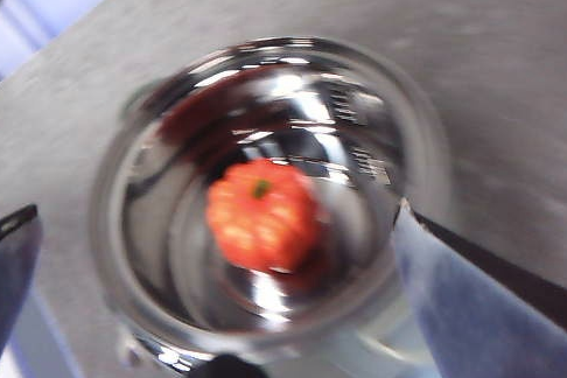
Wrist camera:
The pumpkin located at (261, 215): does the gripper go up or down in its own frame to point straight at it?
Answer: down
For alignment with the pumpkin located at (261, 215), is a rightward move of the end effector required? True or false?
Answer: true
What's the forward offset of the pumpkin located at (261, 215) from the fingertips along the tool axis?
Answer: 18.7 centimetres
